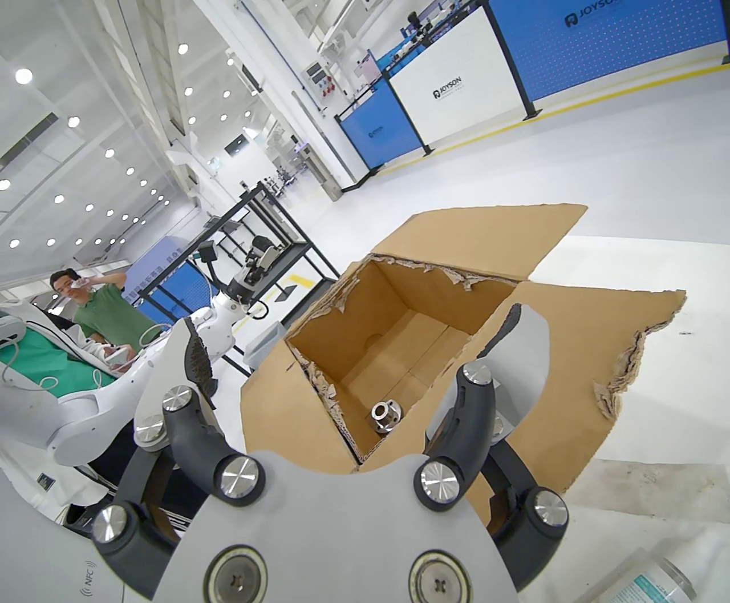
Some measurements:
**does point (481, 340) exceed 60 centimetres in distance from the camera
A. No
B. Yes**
A. No

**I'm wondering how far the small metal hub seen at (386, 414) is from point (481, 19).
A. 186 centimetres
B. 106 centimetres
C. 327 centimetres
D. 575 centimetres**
C. 327 centimetres

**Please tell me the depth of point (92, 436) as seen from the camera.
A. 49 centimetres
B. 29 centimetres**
A. 49 centimetres

